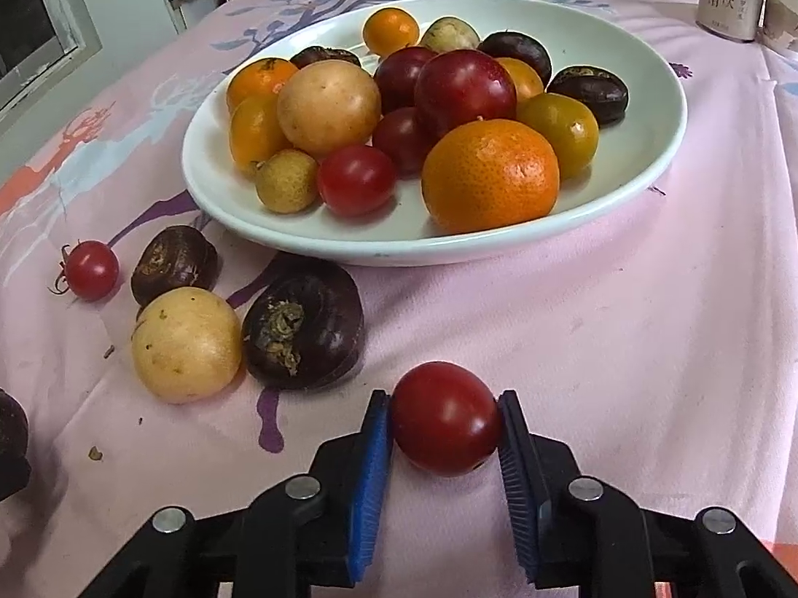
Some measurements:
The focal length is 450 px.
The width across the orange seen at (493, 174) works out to five centimetres.
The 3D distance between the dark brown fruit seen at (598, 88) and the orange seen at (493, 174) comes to ten centimetres.
